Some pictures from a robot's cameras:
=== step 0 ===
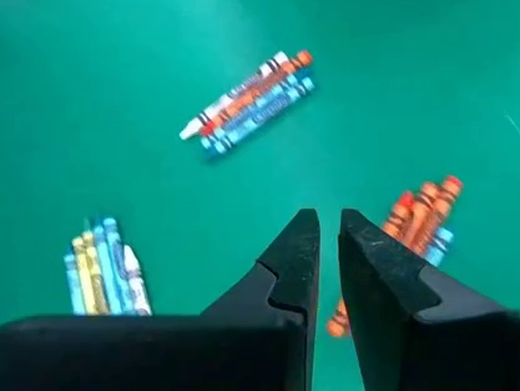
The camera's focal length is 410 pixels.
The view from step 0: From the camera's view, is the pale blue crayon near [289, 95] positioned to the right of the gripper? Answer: no
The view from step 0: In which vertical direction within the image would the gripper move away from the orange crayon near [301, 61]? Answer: down
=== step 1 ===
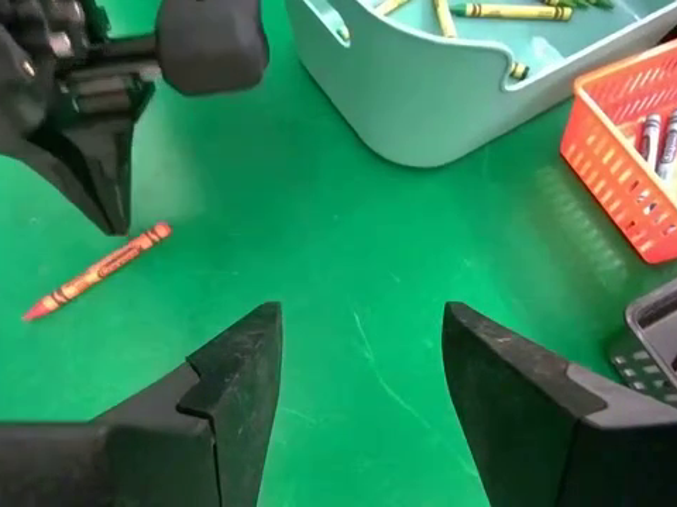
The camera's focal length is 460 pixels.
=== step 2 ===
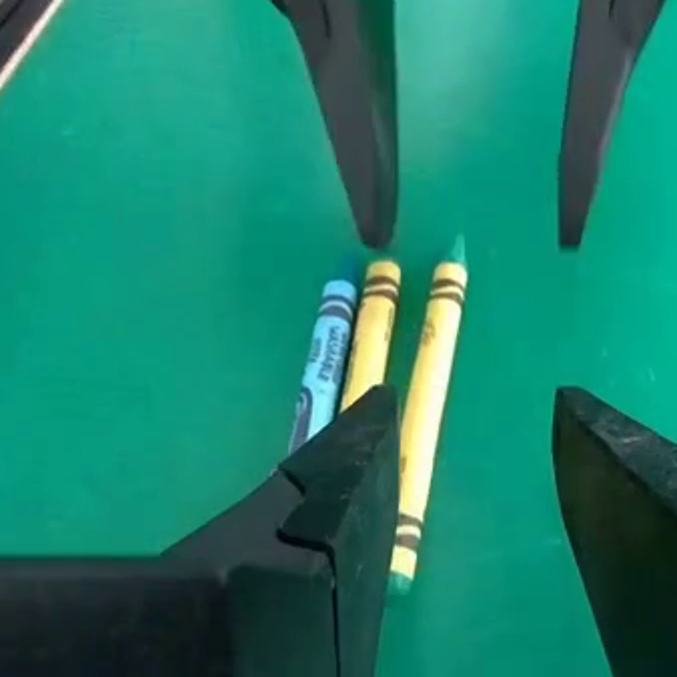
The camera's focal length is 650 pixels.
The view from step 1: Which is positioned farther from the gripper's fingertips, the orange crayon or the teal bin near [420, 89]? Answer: the orange crayon
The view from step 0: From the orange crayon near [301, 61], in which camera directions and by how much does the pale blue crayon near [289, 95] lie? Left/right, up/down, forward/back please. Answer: 0.7 cm to the left, 2.4 cm down and 0.7 cm back
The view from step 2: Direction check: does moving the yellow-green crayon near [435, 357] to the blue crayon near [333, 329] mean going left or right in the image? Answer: left
